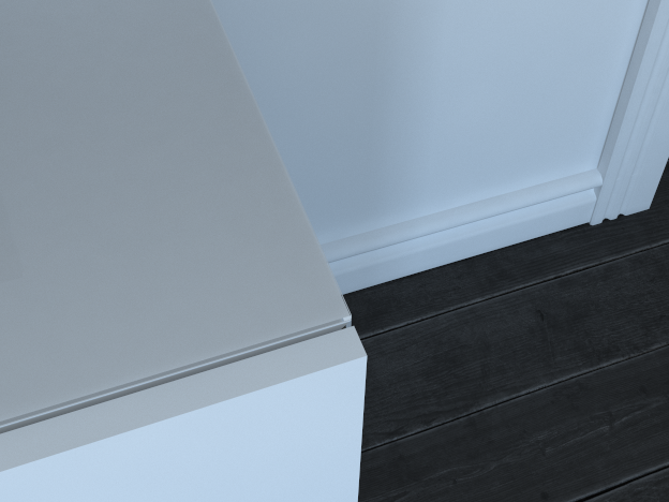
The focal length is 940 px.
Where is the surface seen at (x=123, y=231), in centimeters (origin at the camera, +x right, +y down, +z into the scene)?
(-222, -22, 1011)

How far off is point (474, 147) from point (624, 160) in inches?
11.5

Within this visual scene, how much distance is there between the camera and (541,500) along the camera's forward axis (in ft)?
4.35

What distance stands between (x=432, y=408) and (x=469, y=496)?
0.46ft

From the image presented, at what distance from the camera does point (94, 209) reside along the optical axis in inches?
394

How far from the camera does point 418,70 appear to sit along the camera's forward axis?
1.24 m

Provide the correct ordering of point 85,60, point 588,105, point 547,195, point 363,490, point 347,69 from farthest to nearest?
point 85,60 → point 547,195 → point 588,105 → point 363,490 → point 347,69

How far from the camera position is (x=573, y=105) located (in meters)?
1.41

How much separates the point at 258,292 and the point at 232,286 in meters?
0.30

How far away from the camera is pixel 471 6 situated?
118 cm

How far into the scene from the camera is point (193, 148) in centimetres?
1038

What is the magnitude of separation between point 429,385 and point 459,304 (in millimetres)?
159

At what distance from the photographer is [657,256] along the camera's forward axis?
1591 mm

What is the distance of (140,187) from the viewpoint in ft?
33.4

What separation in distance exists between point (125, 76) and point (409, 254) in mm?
9101

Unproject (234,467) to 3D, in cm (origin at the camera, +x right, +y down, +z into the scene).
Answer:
(-7, 14, 66)

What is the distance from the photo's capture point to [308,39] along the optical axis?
3.71ft

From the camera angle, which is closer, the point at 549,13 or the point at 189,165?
the point at 549,13

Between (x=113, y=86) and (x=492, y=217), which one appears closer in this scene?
(x=492, y=217)

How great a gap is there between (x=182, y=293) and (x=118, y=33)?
2851mm

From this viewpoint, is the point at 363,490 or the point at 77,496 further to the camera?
the point at 363,490

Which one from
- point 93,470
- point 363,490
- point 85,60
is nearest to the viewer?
point 93,470

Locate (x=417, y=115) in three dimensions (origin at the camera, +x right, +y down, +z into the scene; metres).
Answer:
(0.12, -0.19, 1.30)
